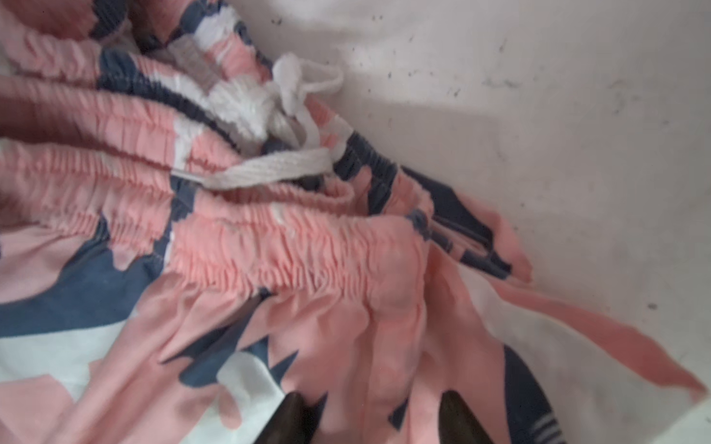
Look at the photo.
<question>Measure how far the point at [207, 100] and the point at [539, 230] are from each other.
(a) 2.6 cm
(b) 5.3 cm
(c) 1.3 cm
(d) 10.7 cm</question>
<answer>d</answer>
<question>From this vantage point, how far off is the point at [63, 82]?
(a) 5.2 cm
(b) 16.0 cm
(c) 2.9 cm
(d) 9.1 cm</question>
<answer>d</answer>
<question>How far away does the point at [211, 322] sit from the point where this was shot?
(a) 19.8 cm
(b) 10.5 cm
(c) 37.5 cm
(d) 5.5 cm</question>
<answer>b</answer>
